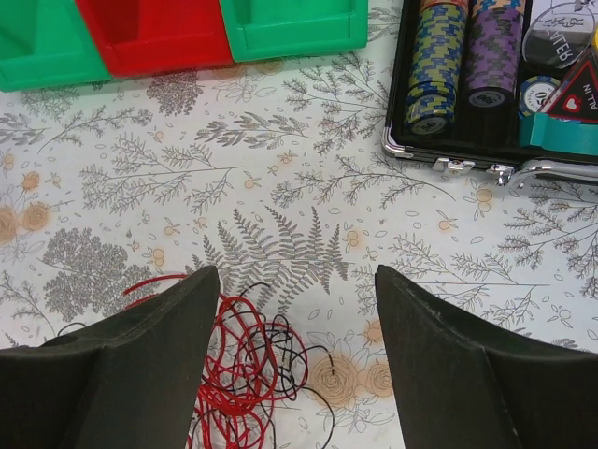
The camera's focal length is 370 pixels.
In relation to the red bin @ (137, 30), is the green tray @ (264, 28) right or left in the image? right
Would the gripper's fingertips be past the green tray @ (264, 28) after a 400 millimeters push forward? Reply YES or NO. YES
